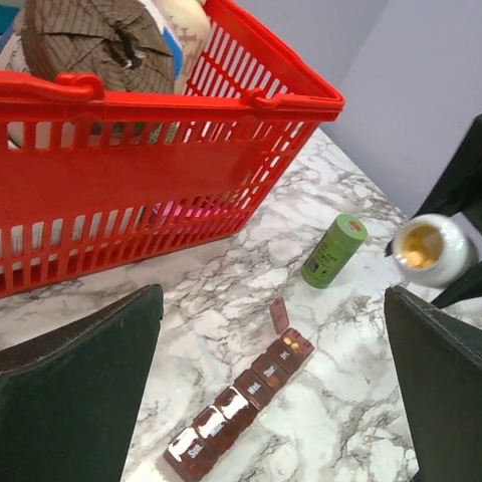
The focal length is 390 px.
* **jaw tips to the green bottle forward along the gripper's axis:** 25.7cm.
* **sideways alignment to the green bottle:** Right by 7.7cm.
